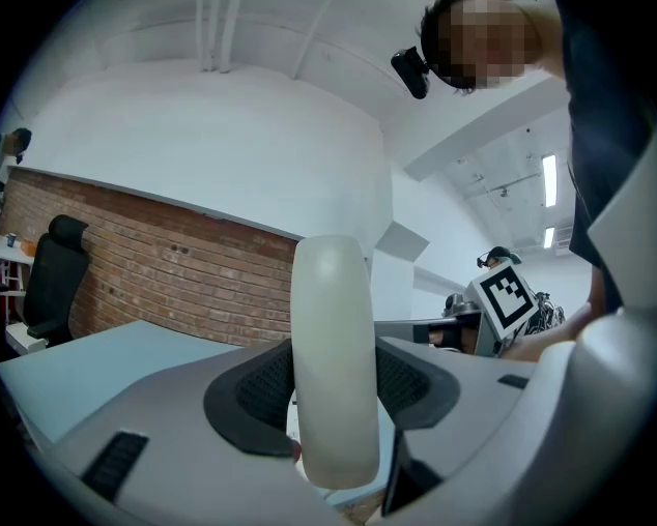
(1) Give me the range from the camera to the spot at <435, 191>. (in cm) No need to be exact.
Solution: Roughly 160 cm
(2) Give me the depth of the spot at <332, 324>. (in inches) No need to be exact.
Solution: Roughly 4 in
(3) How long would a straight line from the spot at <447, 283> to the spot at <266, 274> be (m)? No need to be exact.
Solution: Roughly 1.81 m
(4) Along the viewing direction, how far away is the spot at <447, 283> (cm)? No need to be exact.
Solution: Roughly 150 cm
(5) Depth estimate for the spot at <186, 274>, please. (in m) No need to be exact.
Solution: Roughly 0.67 m
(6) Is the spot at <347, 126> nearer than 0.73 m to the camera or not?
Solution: No
